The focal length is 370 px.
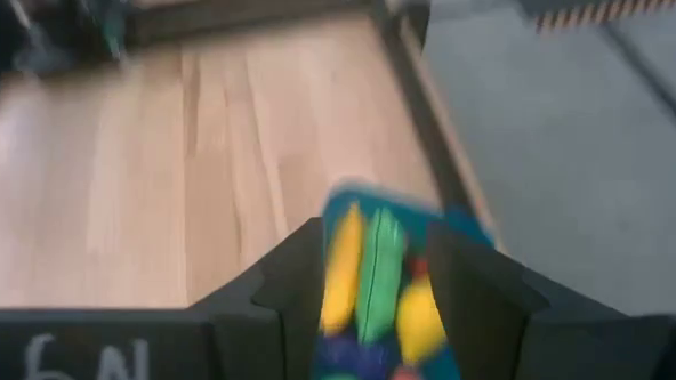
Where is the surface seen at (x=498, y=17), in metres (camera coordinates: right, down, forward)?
(0.752, -0.809, 1.713)

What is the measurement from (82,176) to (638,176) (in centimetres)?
163.4

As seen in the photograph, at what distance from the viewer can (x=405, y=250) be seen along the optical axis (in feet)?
0.935

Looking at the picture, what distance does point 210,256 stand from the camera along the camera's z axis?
334mm

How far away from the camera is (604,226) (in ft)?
4.040

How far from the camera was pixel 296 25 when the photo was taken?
45.8 cm

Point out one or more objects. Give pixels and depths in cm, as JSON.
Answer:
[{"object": "tupperware", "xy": [354, 195], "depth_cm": 29.4}]

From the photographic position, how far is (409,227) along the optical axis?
0.950 ft

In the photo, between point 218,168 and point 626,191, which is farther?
point 626,191

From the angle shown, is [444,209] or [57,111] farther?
[57,111]

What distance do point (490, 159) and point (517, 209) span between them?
21.3 cm

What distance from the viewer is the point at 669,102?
57.25 inches

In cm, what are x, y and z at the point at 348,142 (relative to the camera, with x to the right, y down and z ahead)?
(1.1, -4.9, 38.0)

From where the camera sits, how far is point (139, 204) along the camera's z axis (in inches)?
14.18

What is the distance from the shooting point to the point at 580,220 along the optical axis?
124.4 centimetres

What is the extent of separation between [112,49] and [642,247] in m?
1.507

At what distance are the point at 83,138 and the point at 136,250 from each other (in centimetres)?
15.5

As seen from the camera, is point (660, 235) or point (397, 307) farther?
point (660, 235)
